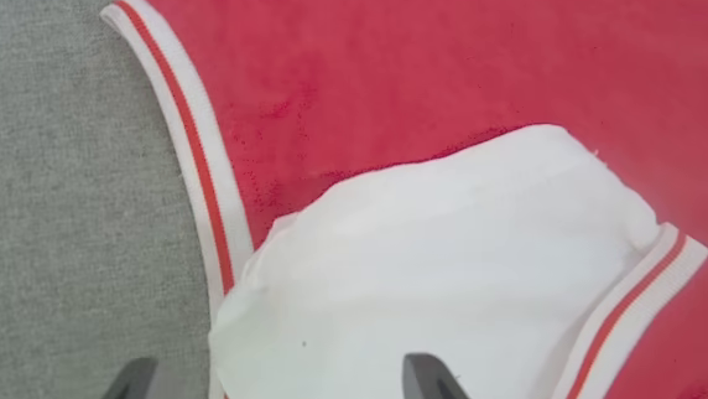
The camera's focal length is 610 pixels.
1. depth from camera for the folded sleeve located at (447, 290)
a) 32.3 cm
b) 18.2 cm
b
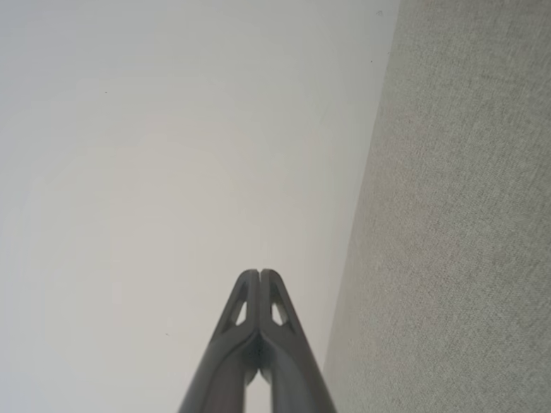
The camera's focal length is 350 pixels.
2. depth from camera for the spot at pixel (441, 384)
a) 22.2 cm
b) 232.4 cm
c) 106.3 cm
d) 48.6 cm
a
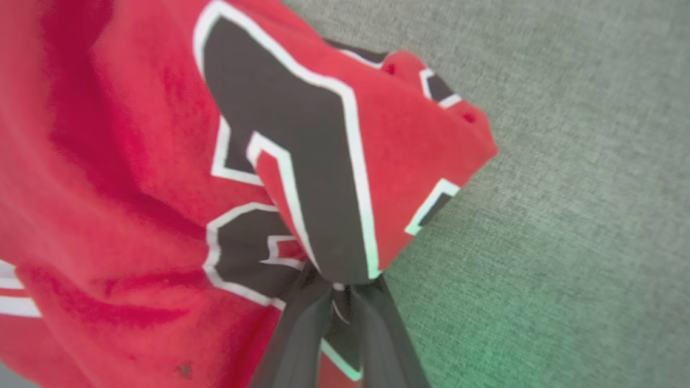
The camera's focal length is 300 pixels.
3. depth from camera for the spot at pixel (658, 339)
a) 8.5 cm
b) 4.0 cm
a
